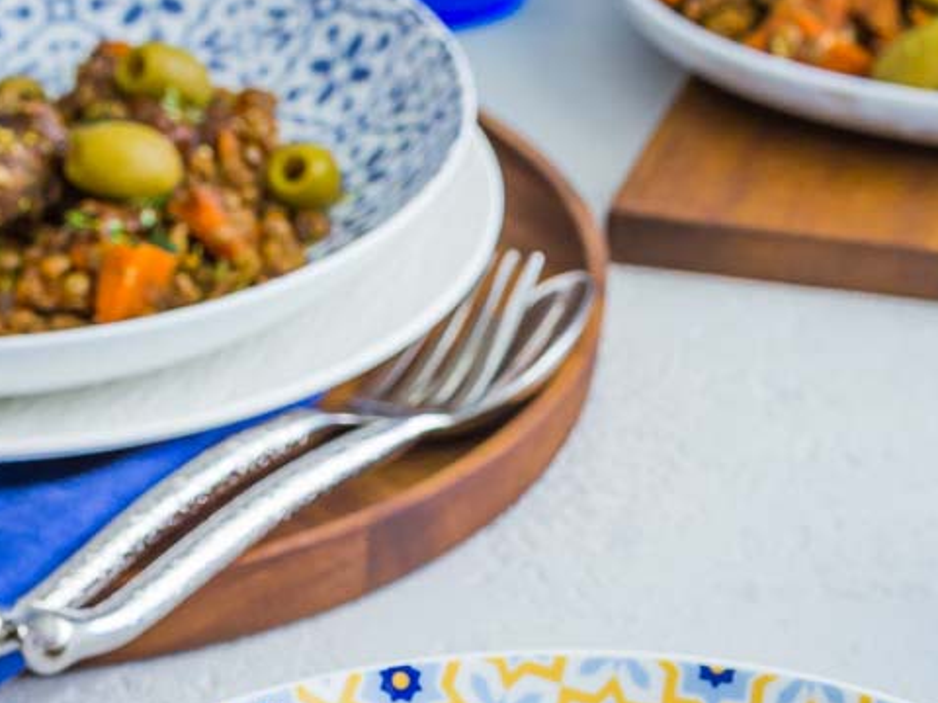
(1) Estimate the distance from the camera to the round wooden board at (423, 473).
Options: 20 inches | 35 inches | 63 inches
Solution: 35 inches
(2) distance from camera to the wooden cutting board at (880, 211)?
Options: 40 inches | 81 inches
Solution: 40 inches
(3) what is distance of the spot at pixel (75, 289) to the camera
Options: 35 inches | 18 inches | 69 inches
Solution: 35 inches
(4) The spot at pixel (895, 329) — depth?
Options: 262 inches | 139 inches | 73 inches | 39 inches
Solution: 39 inches
(5) How far do you reckon the wooden cutting board at (880, 211) is from the round wooden board at (423, 473)?
Options: 15 inches | 4 inches | 7 inches | 29 inches
Solution: 7 inches
